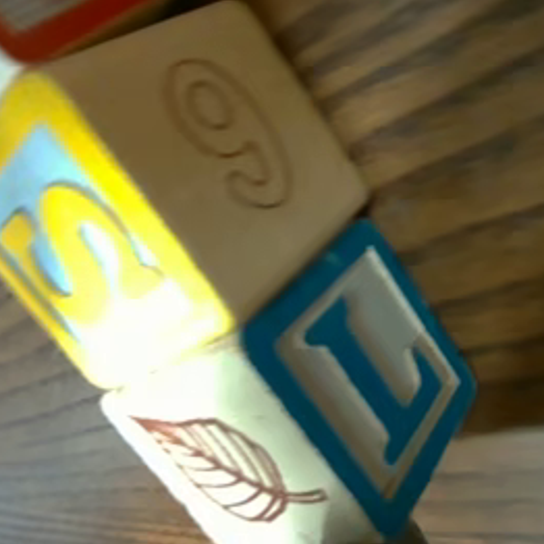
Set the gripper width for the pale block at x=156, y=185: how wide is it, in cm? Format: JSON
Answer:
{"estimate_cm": 2.9}
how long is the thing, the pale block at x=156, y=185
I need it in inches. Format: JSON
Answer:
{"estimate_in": 1.6}
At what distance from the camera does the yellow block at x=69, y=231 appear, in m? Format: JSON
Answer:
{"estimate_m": 0.068}
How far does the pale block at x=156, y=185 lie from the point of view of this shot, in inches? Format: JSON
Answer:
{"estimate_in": 2.5}
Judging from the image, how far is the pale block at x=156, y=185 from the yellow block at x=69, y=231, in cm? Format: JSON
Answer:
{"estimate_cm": 1.2}
